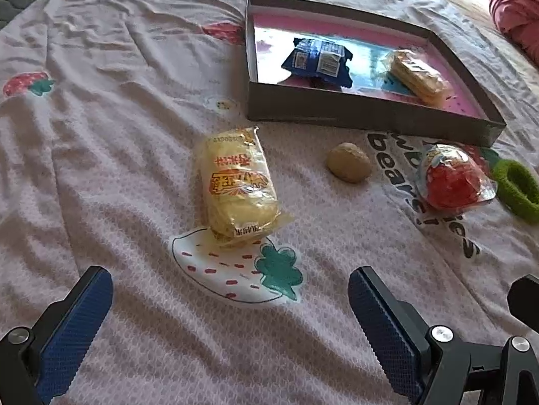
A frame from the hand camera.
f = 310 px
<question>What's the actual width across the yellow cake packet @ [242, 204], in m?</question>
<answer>Approximately 0.044 metres</answer>
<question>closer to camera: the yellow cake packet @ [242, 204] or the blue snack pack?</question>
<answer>The yellow cake packet</answer>
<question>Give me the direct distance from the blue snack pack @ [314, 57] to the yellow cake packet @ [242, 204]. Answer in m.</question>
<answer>Approximately 0.193 metres</answer>
